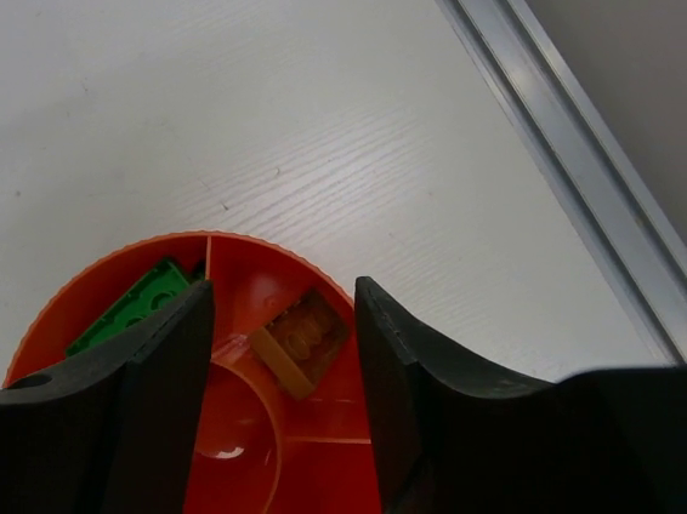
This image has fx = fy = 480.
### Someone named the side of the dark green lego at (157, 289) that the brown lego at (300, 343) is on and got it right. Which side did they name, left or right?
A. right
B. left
A.

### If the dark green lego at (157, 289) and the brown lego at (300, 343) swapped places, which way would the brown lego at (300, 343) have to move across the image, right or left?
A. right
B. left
B.

